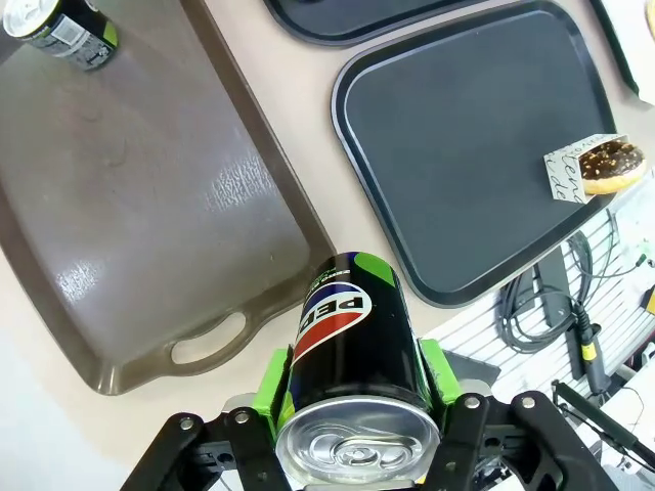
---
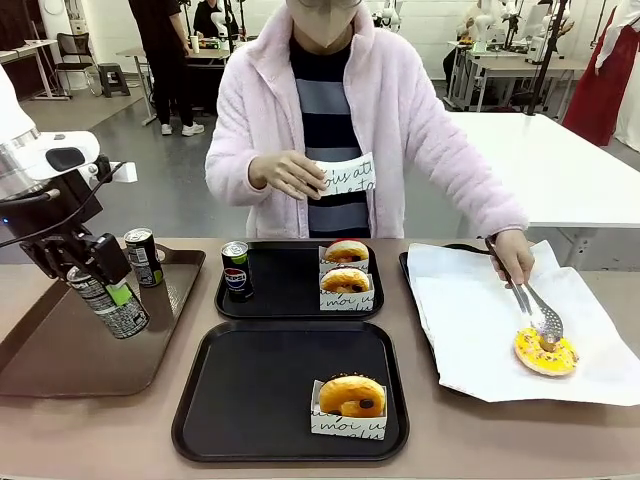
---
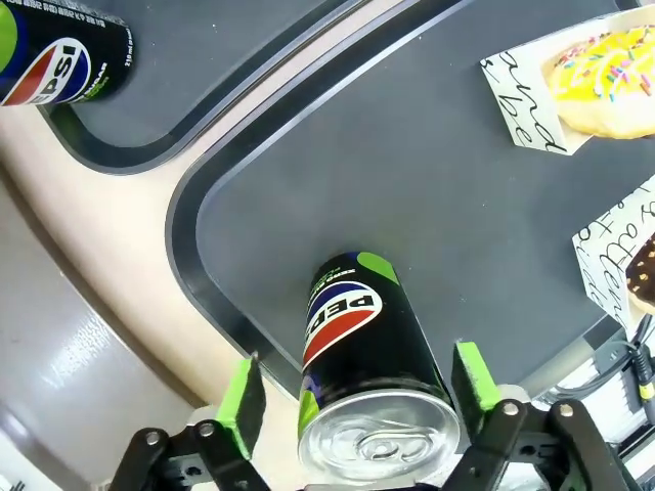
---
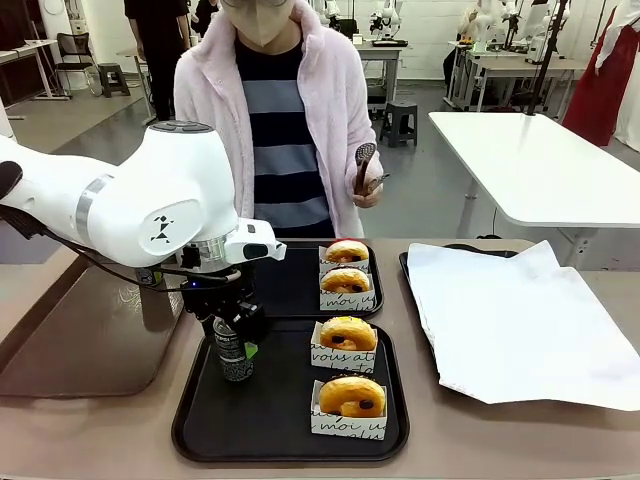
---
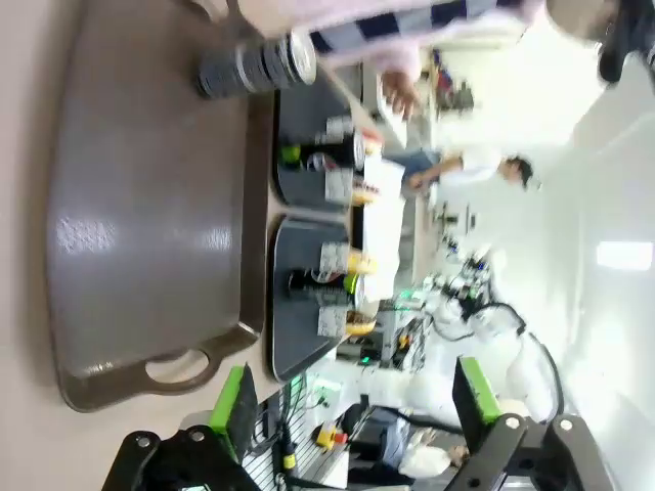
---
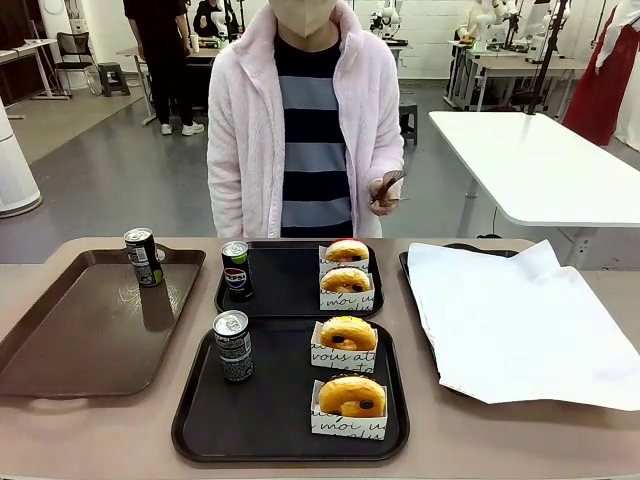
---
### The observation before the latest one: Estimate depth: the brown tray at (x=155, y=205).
Its depth is about 30.2 cm.

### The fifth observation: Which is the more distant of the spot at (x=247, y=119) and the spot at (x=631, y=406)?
The spot at (x=631, y=406) is further away.

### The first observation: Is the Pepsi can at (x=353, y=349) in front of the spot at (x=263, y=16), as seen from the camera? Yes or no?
Yes.

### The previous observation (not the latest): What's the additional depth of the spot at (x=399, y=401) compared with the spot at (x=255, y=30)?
Roughly 67.3 cm farther from the camera.

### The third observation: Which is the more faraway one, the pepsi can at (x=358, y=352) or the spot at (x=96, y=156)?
That's the spot at (x=96, y=156).

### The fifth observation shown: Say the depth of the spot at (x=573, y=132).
It's roughly 381.6 cm from the lens.

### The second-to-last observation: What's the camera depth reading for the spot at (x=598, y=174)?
It's about 345.1 cm away.

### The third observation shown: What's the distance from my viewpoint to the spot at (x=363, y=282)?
It's about 17.0 cm away.

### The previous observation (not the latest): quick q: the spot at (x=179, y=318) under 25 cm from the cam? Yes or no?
No.

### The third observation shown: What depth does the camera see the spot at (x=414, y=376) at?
It's about 11.3 cm away.

